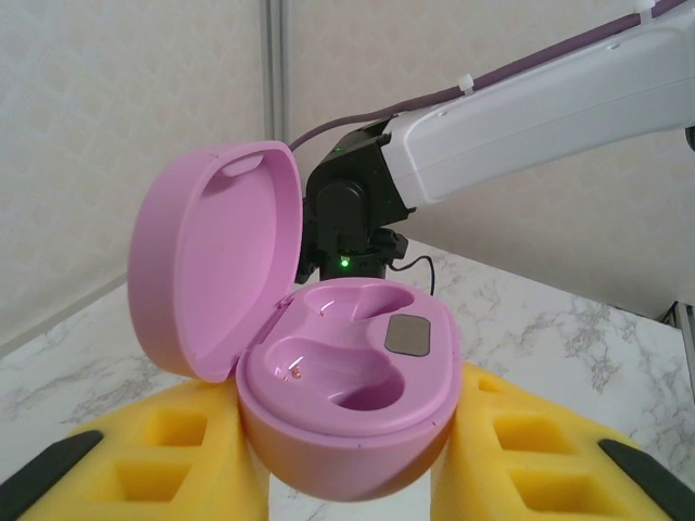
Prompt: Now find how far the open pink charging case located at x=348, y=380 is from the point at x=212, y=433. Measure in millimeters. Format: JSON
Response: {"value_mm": 28}

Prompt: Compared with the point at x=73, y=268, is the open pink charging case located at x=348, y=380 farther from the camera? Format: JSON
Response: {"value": false}

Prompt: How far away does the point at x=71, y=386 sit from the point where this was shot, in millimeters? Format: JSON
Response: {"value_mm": 444}

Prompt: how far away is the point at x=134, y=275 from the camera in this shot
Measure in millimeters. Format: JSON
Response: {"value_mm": 68}

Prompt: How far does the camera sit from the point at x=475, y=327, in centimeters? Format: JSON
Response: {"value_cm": 56.1}

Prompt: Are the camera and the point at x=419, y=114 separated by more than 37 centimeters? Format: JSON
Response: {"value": false}

